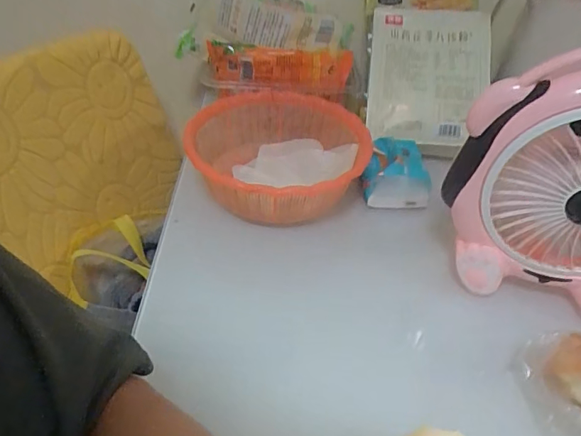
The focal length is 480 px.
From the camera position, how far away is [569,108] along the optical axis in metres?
0.434

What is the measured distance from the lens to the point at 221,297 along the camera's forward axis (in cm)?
66.9

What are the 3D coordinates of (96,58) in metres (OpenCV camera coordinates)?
(-0.298, -0.245, 0.730)

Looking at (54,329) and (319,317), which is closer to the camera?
(54,329)

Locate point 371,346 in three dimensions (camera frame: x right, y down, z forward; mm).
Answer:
(118, 187, 692)

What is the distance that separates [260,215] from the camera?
0.611m

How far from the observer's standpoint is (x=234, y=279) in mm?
659

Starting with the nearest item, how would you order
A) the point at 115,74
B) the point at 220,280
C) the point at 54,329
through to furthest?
the point at 54,329 → the point at 220,280 → the point at 115,74

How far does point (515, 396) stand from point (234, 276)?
36.7cm

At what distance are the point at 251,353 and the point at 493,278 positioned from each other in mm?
354

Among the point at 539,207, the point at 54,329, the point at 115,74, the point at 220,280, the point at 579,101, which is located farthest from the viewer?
the point at 115,74

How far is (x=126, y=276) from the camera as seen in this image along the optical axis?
30.64 inches

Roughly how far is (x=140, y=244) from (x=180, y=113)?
292mm

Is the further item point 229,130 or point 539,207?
point 229,130

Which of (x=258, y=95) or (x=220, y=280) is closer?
(x=220, y=280)

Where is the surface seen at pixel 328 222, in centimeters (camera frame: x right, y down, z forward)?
(5.4, 0.7, 68.0)

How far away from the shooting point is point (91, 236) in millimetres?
754

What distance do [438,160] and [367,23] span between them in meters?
0.254

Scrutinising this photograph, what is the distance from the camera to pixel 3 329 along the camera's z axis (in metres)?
0.252

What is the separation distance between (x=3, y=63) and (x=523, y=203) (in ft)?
2.211

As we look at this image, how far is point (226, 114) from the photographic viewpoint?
2.462ft

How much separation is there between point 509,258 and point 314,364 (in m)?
0.322

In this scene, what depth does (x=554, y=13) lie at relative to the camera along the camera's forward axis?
28.41 inches
